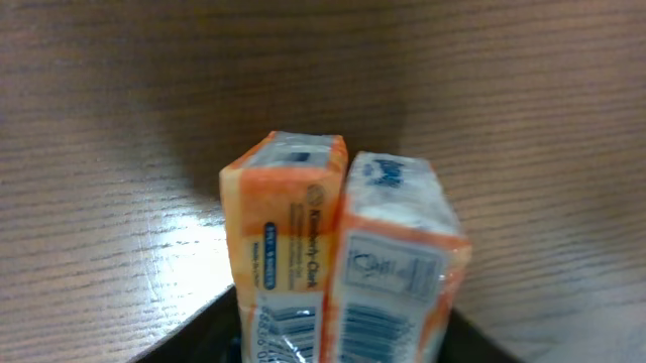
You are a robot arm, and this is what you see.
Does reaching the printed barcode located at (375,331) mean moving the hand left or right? right
